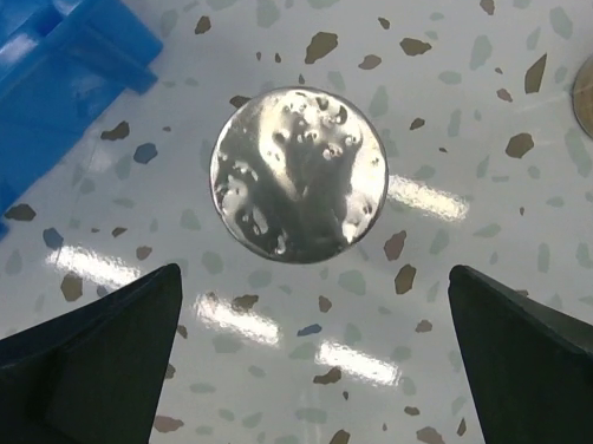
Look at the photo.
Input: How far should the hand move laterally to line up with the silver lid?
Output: left by 0.005 m
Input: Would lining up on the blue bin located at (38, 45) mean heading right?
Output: nope
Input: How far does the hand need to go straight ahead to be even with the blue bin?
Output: around 0.084 m
